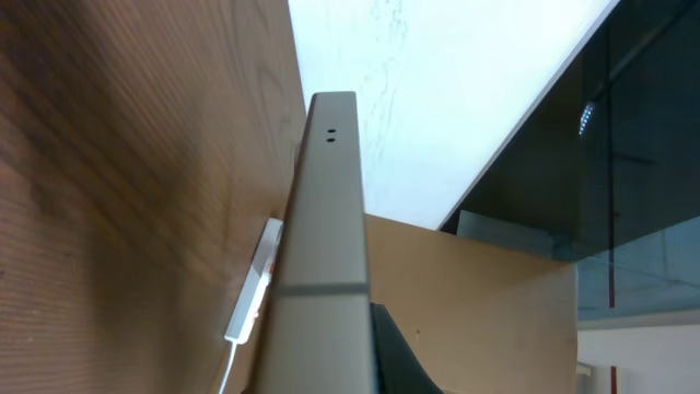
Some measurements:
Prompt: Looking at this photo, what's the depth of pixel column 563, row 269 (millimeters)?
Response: 1028mm

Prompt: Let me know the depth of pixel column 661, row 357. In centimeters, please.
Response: 185.9cm

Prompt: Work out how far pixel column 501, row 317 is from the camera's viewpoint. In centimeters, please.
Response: 97.0cm

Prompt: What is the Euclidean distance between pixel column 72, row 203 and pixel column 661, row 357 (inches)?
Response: 101.4in

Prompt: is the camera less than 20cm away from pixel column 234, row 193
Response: No

